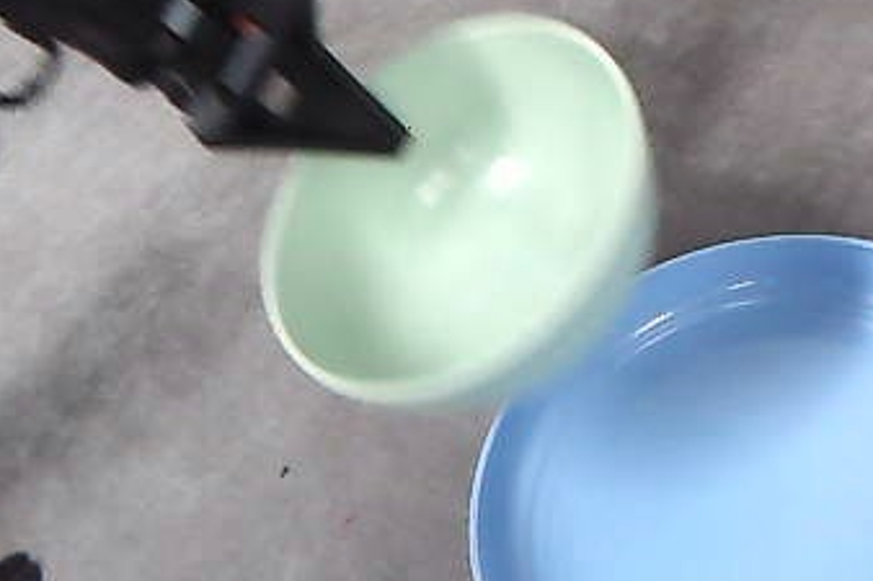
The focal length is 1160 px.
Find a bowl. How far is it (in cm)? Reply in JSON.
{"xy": [455, 210], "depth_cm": 44.3}
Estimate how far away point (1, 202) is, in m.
0.688
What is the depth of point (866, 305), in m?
0.411
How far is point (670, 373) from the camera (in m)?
0.429
